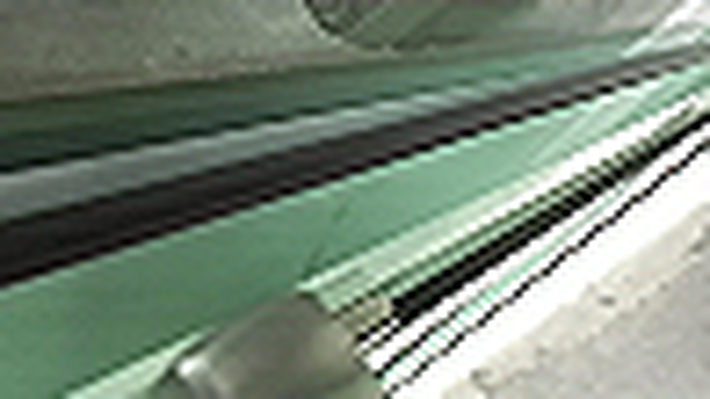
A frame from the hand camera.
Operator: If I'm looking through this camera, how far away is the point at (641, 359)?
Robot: Close to 42.7 inches.
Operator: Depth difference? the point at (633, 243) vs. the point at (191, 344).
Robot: The point at (633, 243) is 36.2 inches farther back.
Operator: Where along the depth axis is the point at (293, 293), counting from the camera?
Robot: About 5.5 inches from the camera.
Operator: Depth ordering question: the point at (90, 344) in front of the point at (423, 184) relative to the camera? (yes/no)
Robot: Yes
